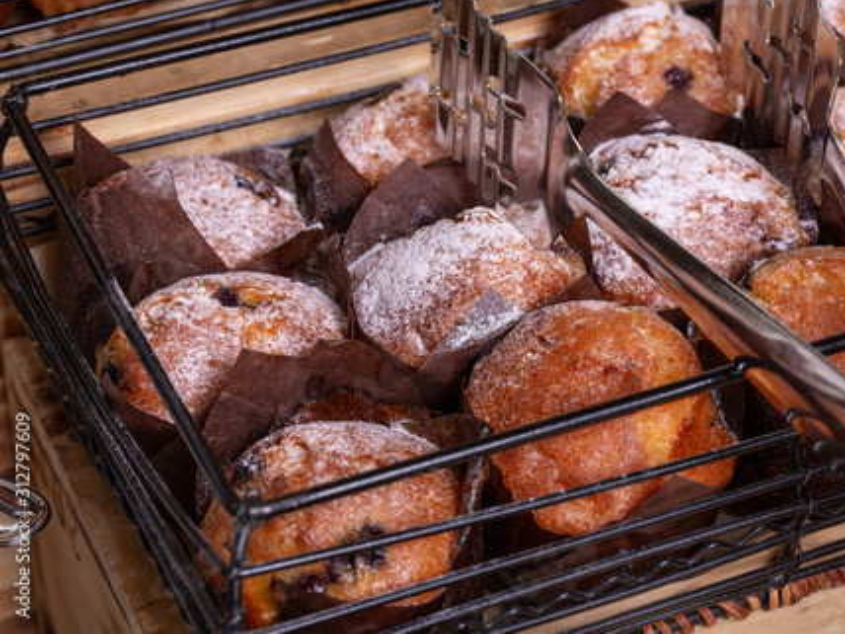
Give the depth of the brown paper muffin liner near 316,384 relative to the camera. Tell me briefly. It's about 52.9 centimetres away.
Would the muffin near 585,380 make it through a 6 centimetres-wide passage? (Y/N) N
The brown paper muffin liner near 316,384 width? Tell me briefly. About 8.9 centimetres.
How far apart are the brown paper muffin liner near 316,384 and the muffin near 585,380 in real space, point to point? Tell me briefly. Looks like 7.9 centimetres.
